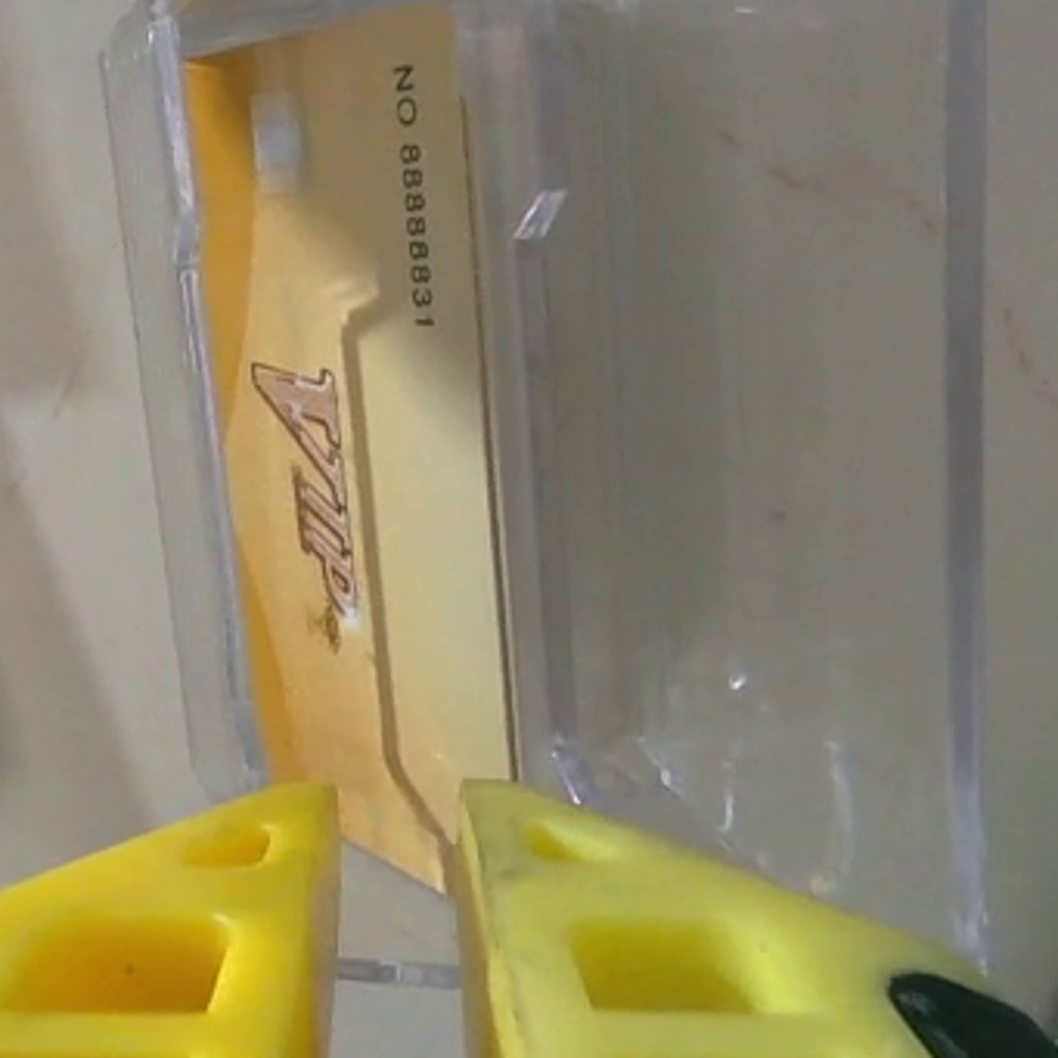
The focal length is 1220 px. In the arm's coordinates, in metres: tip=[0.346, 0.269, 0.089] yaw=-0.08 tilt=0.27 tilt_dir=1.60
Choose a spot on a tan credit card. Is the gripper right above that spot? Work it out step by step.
Tan credit card: at (330, 128)
Where the gripper would land: (408, 666)
Error right in the image ≈ -0.008 m
Error up in the image ≈ 0.055 m
Image right, in the arm's axes = (cos(yaw), sin(yaw)) = (cos(-0.08), sin(-0.08)) = (0.997, -0.080)
Image up, in the arm's axes = (-sin(yaw), cos(yaw)) = (0.080, 0.997)
Move = error right × image right + error up × image up = -0.008 × (0.997, -0.080) + 0.055 × (0.080, 0.997) = (-0.004, 0.055) m
New position = tip + move = (0.346, 0.269) + (-0.004, 0.055) = (0.342, 0.324) m
Length of the move = √((-0.004)² + 0.055²) = 0.055 m
Lined up (within 0.02 m)? 0.055 ≥ 0.02, so no
